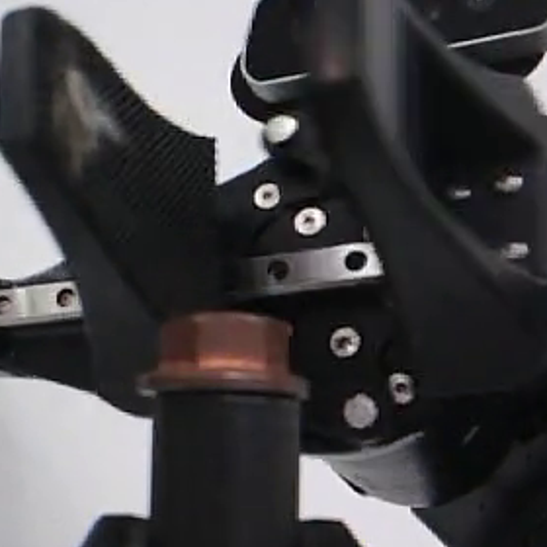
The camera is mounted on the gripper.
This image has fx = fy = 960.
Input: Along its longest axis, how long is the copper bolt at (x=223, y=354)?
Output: ~15 mm.
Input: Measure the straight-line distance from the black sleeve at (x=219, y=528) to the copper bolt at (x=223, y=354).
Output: ~19 mm.
